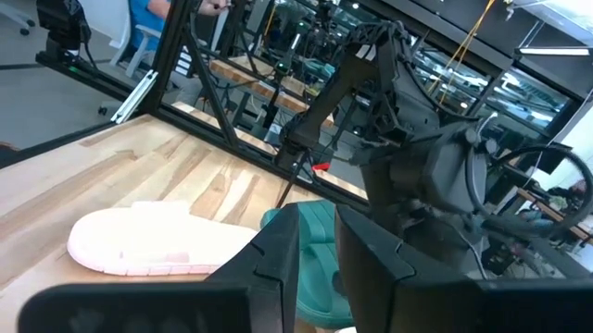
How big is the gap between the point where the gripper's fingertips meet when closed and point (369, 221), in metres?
0.024

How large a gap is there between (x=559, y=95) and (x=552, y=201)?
1675mm

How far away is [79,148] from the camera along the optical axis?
1.660 ft

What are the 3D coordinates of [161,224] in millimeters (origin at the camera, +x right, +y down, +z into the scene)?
(-167, 74, 377)

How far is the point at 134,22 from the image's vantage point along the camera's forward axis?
2.080 metres

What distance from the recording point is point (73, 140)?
518 millimetres

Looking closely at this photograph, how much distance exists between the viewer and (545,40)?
144.38 inches

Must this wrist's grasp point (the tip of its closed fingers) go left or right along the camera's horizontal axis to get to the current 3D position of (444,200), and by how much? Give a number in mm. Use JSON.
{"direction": "right", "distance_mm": 114}

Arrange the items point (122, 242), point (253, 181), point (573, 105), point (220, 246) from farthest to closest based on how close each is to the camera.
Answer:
point (573, 105) > point (253, 181) > point (220, 246) > point (122, 242)

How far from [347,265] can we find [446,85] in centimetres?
456.6

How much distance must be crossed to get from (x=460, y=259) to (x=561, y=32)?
4.858 meters

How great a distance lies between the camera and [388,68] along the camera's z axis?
401mm

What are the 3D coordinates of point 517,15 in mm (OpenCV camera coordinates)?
(2664, -1794, 3562)

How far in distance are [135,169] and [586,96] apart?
5.294 meters

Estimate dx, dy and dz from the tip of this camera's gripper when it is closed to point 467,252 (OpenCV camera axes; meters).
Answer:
(0.147, 0.062, 0.163)

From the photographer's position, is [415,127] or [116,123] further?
[116,123]

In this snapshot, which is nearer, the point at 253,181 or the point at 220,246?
the point at 220,246

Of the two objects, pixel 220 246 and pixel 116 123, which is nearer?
pixel 220 246

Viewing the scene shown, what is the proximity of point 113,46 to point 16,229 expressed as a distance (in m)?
3.786

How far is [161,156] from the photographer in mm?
601

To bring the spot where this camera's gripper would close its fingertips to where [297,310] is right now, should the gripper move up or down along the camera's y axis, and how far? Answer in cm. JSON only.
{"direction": "down", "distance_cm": 14.7}

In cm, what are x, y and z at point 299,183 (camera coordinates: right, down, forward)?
(1.3, 4.7, 77.4)

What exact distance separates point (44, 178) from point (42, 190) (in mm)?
27

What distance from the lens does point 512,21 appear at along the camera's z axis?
359.9cm

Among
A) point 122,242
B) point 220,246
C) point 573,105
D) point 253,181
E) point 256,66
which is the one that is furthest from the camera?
point 573,105

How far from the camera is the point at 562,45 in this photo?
3.683m

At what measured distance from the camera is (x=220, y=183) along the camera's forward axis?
2.021ft
